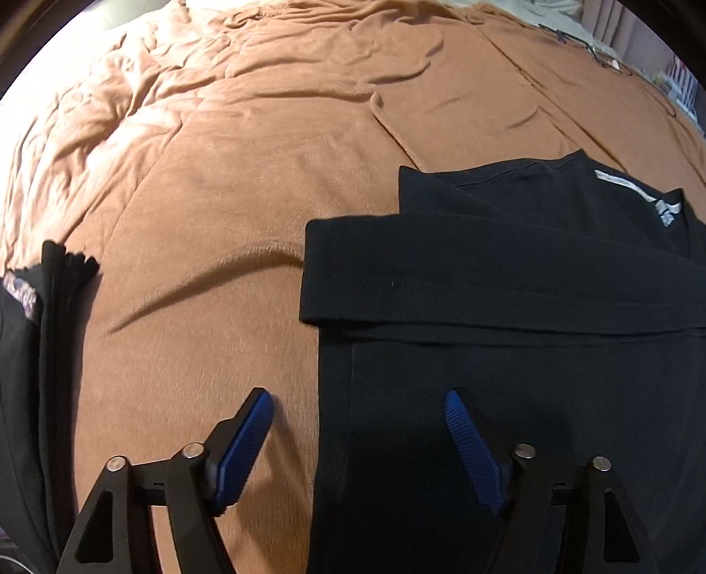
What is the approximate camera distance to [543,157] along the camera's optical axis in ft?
0.600

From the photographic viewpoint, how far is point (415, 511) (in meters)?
0.090

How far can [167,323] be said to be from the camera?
0.137 meters

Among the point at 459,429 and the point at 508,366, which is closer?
the point at 459,429

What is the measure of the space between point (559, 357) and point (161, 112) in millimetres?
475

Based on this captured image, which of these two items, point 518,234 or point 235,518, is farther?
point 518,234

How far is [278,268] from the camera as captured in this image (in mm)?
145

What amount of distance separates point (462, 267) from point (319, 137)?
0.148 m

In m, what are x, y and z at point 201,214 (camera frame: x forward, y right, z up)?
(0.173, -0.101, 0.050)

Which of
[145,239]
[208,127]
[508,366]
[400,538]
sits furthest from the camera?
[208,127]

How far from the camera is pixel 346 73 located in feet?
0.816

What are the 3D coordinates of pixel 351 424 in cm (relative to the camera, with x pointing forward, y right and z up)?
(11.0, -0.1, -5.6)

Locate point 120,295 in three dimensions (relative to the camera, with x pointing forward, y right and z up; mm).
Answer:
(150, -156, -2)

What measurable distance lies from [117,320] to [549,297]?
24.7cm

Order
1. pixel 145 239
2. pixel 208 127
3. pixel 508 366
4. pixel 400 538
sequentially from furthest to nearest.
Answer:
pixel 208 127 > pixel 145 239 > pixel 508 366 > pixel 400 538

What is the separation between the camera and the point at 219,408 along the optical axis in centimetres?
11.7

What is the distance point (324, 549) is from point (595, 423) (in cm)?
14.0

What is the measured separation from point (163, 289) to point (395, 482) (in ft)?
0.509

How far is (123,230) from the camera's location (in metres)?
0.181

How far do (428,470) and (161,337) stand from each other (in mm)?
148

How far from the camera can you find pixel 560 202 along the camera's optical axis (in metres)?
0.151

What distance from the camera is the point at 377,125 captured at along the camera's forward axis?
0.662ft

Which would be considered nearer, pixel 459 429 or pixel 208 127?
pixel 459 429
